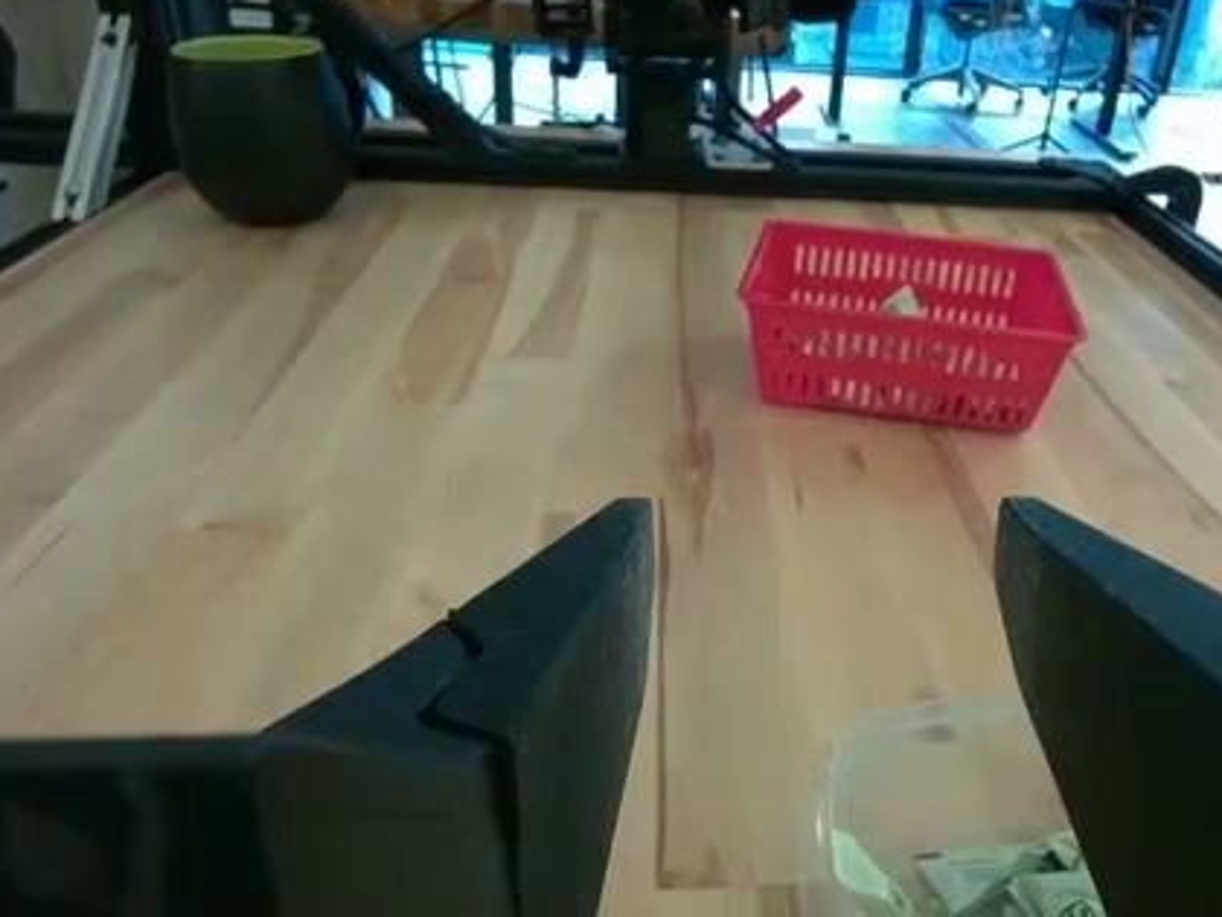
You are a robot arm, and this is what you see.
The basket seen at (958, 365) measures 14cm across.
From the lens, the basket seen at (958, 365) is about 41cm away.
